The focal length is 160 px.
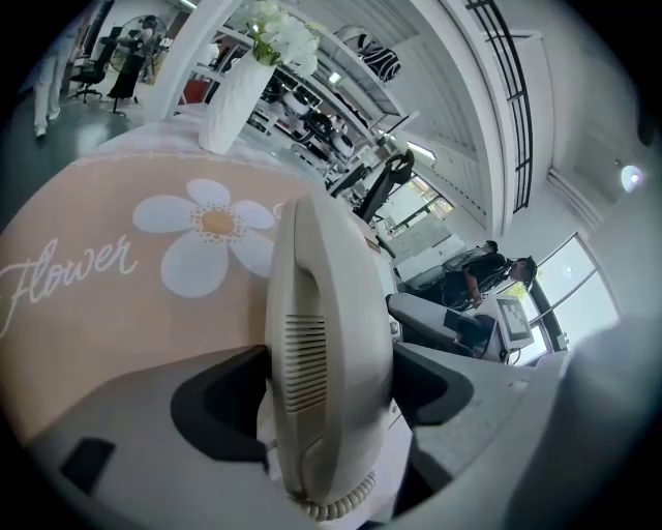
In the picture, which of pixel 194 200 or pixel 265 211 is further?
pixel 265 211

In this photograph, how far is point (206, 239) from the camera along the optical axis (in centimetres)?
13.8

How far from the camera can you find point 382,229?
456.2cm

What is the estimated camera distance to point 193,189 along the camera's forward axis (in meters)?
0.15

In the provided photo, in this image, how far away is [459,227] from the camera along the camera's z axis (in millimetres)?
3000

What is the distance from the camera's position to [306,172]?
170.2 centimetres

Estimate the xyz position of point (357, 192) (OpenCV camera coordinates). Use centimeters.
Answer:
(85.7, -230.8, 447.3)

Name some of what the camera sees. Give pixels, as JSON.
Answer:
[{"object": "handset", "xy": [326, 343]}]

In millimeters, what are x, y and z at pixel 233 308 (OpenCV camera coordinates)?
(-87, 38, 126)

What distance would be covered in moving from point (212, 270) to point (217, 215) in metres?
0.08

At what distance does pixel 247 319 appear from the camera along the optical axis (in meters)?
0.13

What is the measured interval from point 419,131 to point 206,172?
4.37m

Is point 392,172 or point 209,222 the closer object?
point 209,222

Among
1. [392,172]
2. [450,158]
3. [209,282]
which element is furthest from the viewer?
[450,158]

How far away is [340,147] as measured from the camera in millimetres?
1346

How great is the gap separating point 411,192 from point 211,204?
548.4cm

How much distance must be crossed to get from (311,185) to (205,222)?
1.151 feet

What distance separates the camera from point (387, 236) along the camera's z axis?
4388mm
